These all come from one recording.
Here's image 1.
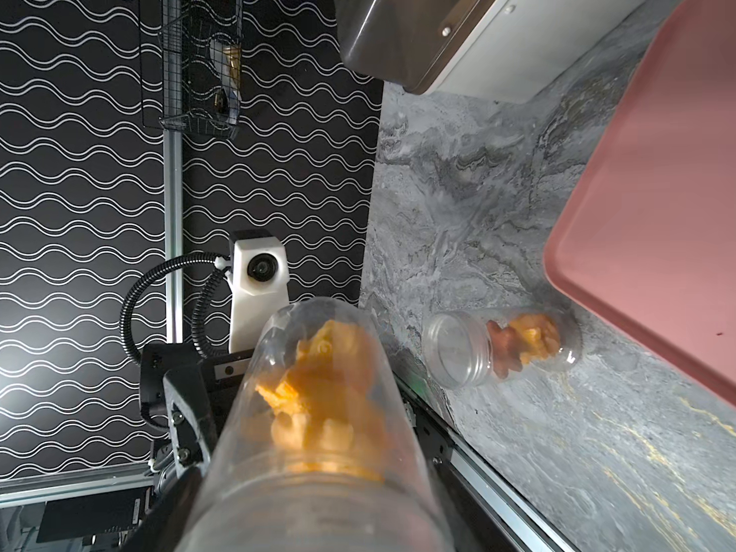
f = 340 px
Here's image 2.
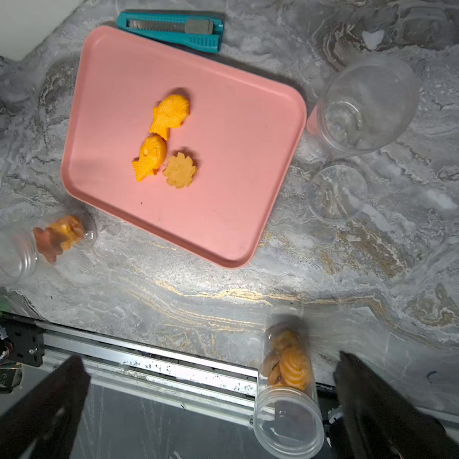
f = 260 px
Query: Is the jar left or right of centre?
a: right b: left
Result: b
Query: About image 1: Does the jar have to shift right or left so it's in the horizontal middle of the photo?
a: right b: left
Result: b
